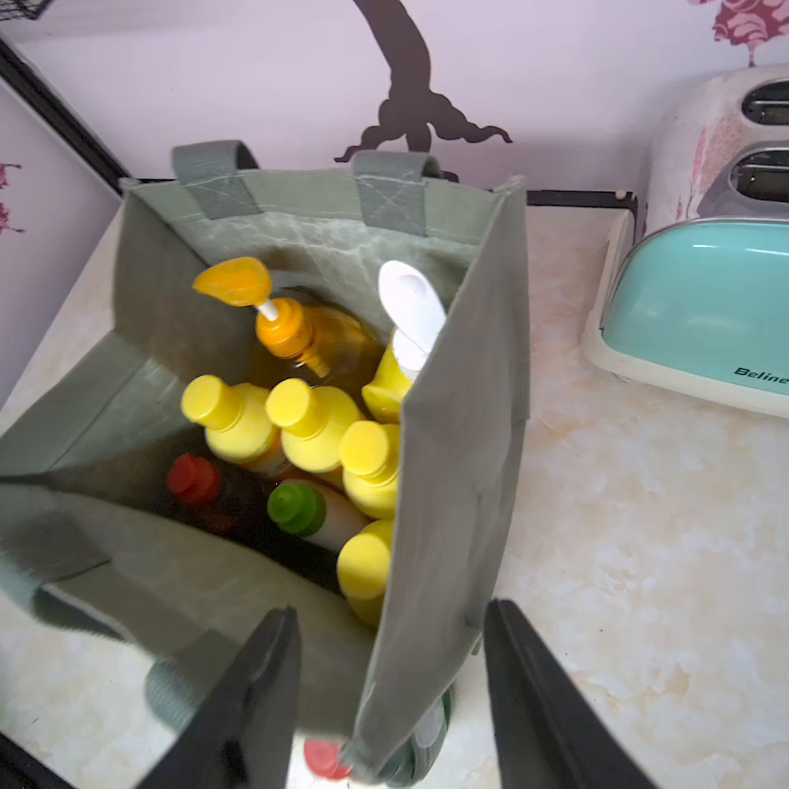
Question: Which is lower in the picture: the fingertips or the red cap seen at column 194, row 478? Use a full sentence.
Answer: In the picture, the fingertips appear lower than the red cap seen at column 194, row 478.

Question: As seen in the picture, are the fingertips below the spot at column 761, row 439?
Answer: Yes.

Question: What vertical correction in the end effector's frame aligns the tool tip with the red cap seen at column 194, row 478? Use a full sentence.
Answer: The up/down offset of the red cap seen at column 194, row 478 from the tool axis, in the tool frame, is 10.4 centimeters down.

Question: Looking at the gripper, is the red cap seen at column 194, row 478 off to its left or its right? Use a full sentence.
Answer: The side of the gripper that the red cap seen at column 194, row 478 is on is the left.

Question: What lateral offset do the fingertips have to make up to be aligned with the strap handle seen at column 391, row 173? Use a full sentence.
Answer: The TCP must translate sideways to align with the strap handle seen at column 391, row 173, by 0.2 centimeters to the left.

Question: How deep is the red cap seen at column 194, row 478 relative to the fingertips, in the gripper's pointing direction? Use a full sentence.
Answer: Ignoring sideways offset, the red cap seen at column 194, row 478 is ahead of the fingertips along the gripper's pointing direction by 17.9 centimeters.

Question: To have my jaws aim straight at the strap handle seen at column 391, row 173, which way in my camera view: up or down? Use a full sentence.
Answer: In the wrist camera frame, the gripper points at the strap handle seen at column 391, row 173 by going up.

